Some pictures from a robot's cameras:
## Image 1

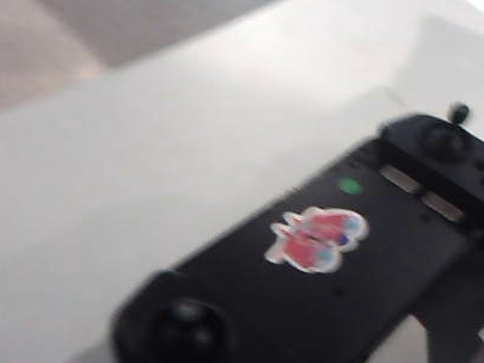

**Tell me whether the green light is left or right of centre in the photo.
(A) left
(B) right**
B

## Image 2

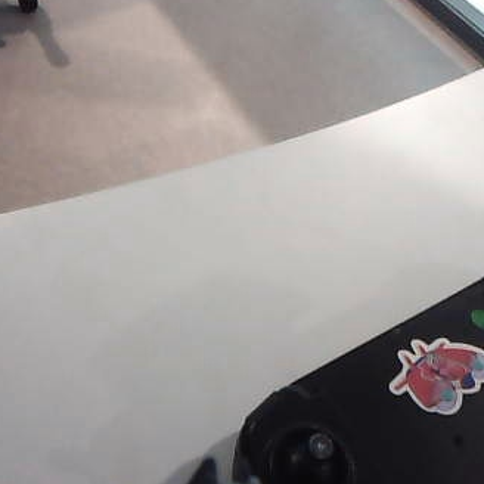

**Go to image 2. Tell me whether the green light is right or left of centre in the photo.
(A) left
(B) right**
B

